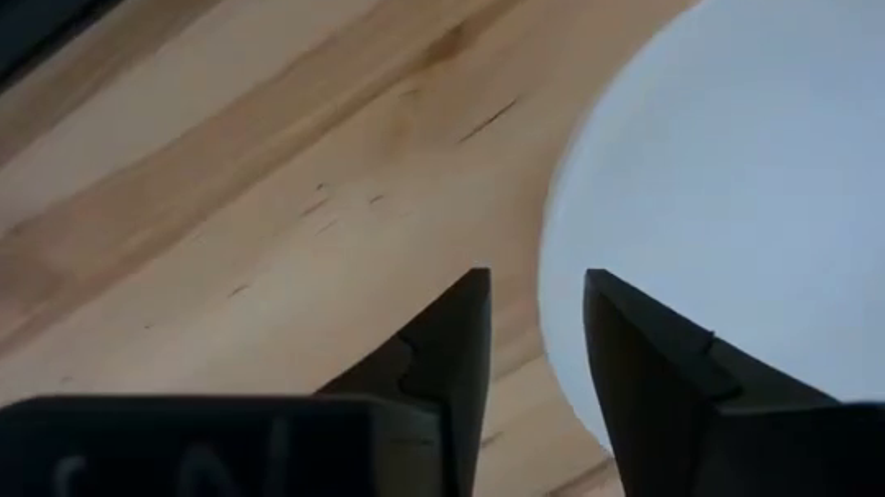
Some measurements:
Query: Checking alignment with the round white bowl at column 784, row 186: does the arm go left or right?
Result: right
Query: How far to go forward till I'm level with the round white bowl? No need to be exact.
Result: 68 mm
